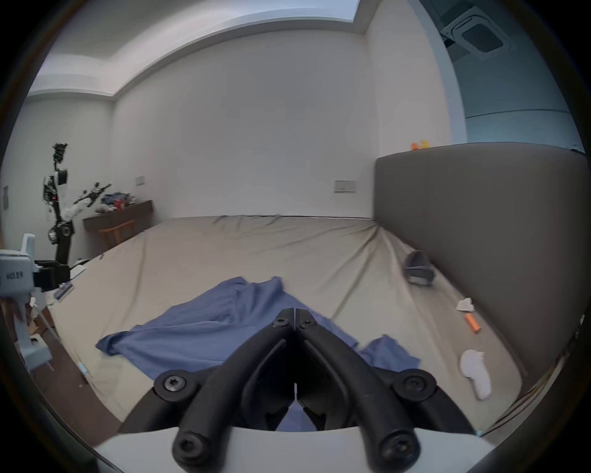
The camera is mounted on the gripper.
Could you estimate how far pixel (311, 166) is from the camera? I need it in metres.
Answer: About 1.30 m.
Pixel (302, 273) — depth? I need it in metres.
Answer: About 0.62 m.
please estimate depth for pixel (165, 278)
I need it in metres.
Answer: About 0.56 m.
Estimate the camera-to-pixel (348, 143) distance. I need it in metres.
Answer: About 1.21 m.
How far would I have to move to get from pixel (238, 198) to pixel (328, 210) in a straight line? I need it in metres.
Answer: About 0.78 m.
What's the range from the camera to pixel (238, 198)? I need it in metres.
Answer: About 1.43 m.
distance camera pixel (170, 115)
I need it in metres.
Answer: About 1.17 m.
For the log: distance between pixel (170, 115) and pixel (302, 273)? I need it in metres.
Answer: About 1.93 m.
